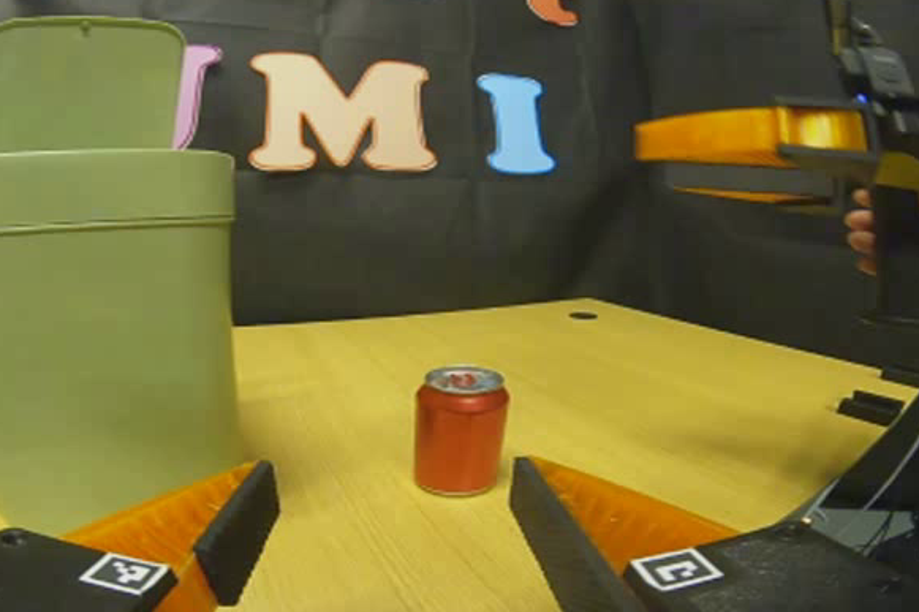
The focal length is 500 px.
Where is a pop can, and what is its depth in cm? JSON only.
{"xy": [461, 430], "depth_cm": 30.8}
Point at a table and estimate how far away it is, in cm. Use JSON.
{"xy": [679, 397], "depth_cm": 49.5}
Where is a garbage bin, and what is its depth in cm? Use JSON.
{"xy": [56, 334], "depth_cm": 19.4}
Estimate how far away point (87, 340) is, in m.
0.20
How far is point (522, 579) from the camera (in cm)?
22.8
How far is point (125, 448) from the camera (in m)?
0.22
